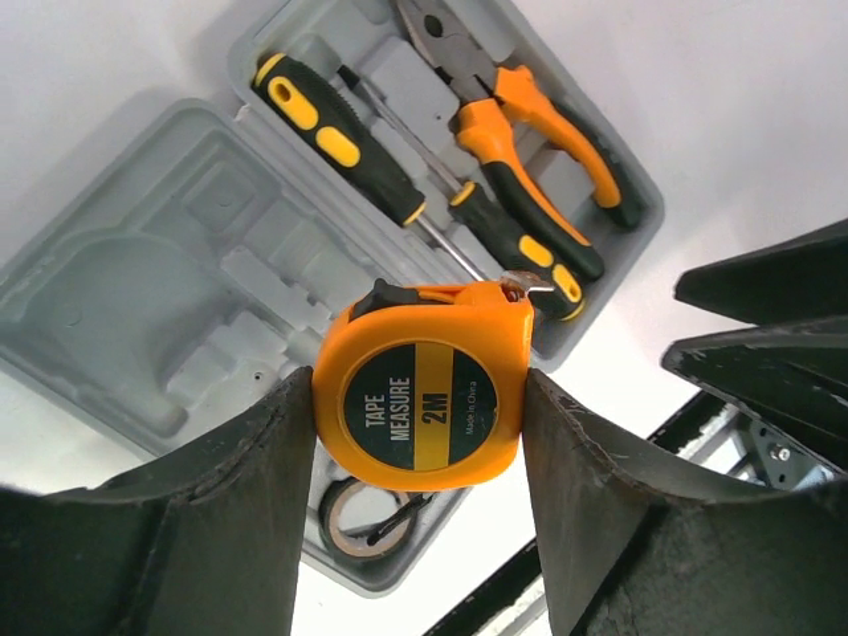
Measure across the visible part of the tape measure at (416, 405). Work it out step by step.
Real size ≈ 5.7 cm
Edge pixels: (398, 489), (442, 286)
Size in the image = √((442 - 398)² + (489 - 286)²) = 208 px
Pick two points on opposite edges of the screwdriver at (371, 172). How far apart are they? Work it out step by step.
Real size ≈ 2.1 cm
Edge pixels: (357, 187), (390, 154)
Size in the image = √((390 - 357)² + (187 - 154)²) = 47 px
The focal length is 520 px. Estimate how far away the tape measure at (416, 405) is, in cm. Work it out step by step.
Depth = focal length · real size / size in the image = 520 · 5.7 / 208 = 14.2 cm
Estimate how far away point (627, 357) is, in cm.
30.3
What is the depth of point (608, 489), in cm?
7.3
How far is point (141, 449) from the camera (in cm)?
19.6
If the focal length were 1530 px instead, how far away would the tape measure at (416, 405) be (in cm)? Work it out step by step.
Depth = focal length · real size / size in the image = 1530 · 5.7 / 208 = 41.9 cm
